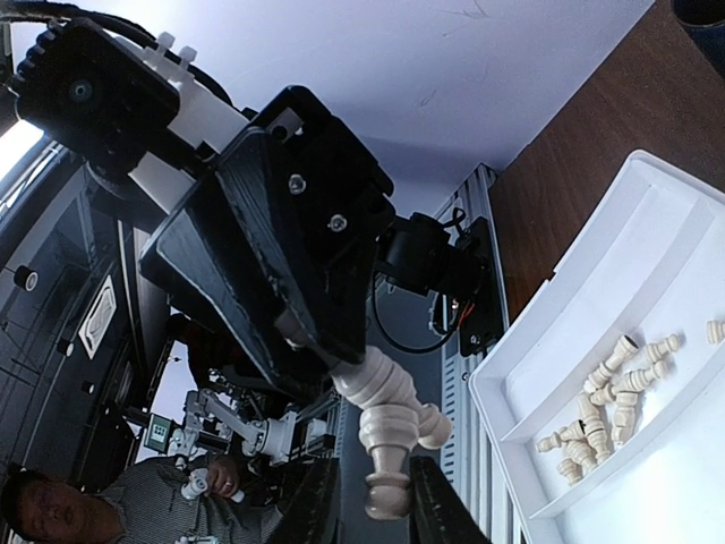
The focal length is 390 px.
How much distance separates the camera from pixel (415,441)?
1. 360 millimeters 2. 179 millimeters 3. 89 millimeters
3.
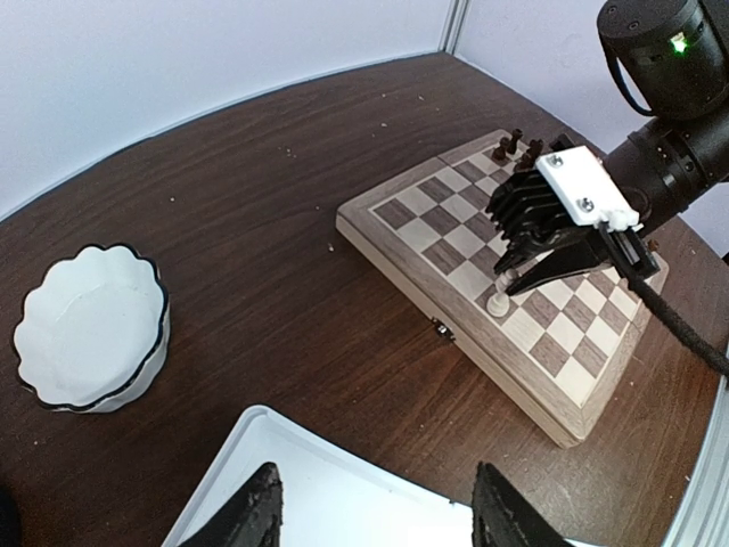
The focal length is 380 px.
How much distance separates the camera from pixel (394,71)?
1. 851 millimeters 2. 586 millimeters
2.
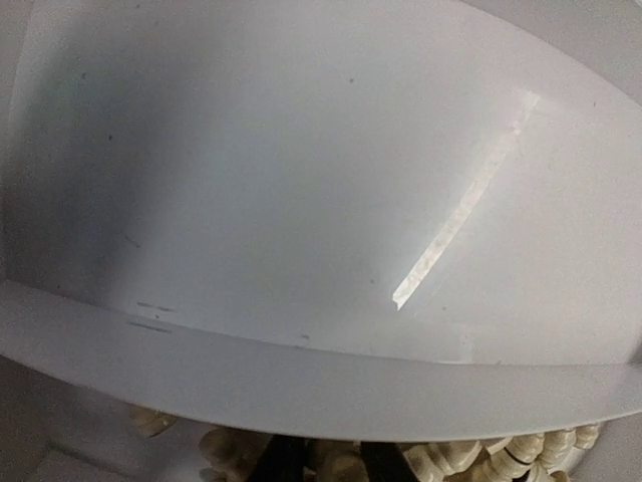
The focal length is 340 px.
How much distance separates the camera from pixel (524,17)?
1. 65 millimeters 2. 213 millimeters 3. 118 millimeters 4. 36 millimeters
1.
